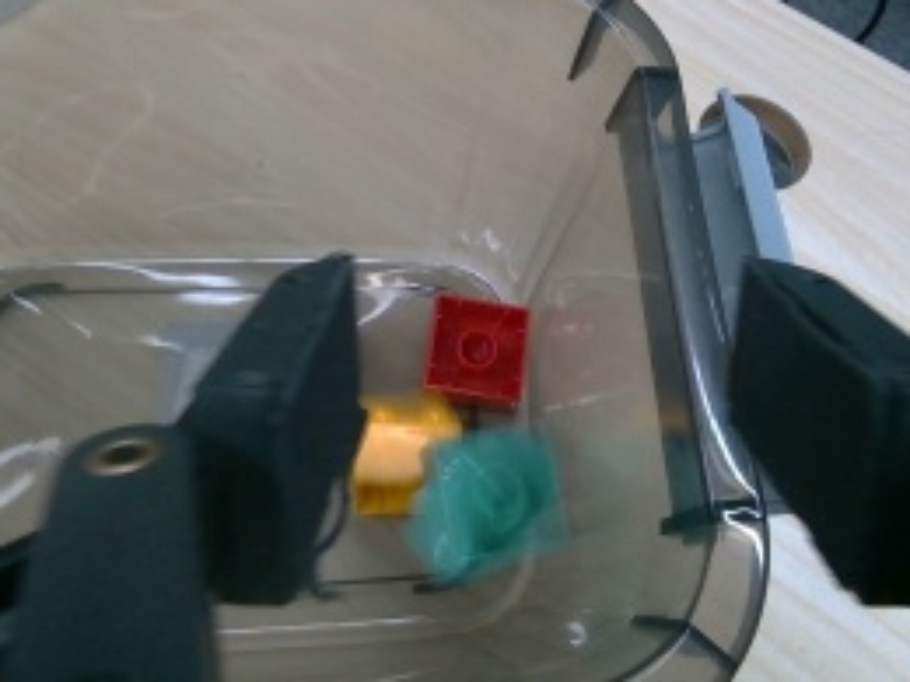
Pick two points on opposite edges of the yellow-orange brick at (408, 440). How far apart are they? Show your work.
Real span ≈ 3.9 cm
Edge pixels: (394, 514), (417, 393)
Span in the image = √((417 − 394)² + (514 − 393)²) = 123 px
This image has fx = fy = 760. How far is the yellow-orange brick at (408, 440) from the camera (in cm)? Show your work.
Depth = focal length × real span ÷ span in the image = 760 × 3.9 ÷ 123 = 24.1 cm
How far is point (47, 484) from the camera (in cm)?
24.0
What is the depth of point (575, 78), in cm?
19.2
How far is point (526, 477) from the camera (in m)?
0.228
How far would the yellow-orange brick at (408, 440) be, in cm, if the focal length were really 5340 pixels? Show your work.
Depth = focal length × real span ÷ span in the image = 5340 × 3.9 ÷ 123 = 169.3 cm
